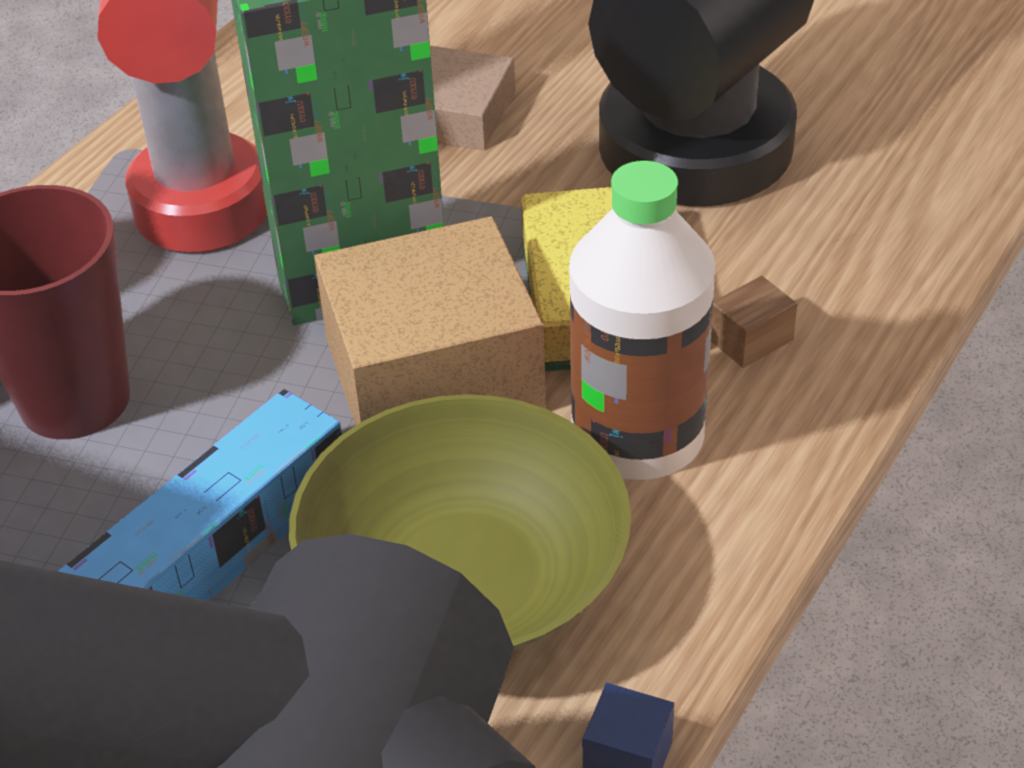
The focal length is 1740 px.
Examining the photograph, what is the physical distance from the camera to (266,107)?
34.25 inches

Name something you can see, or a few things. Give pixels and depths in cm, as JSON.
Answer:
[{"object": "bottle", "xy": [642, 327], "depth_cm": 81.0}, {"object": "box", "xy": [431, 319], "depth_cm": 87.9}]

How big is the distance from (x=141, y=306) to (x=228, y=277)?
52mm

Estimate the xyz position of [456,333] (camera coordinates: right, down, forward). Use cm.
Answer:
(-2.8, -2.5, 87.1)

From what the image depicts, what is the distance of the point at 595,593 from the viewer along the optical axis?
776mm

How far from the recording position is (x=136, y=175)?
1018mm

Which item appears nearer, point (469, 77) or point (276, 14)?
point (276, 14)

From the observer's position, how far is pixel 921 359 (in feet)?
3.082

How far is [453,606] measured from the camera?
2.094 feet

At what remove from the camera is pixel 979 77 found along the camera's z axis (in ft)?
3.680

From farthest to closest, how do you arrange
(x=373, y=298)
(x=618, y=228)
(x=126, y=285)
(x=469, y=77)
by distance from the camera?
(x=469, y=77), (x=126, y=285), (x=373, y=298), (x=618, y=228)

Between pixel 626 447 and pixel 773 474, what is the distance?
0.078 m

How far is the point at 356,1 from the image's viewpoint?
84.4 cm

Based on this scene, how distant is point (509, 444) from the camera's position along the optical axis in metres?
0.868

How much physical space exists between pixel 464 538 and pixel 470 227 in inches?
6.96

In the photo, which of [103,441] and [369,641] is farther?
[103,441]

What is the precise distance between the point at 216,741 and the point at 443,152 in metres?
0.569

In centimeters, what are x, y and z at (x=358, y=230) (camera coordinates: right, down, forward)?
(-8.3, -8.3, 94.0)
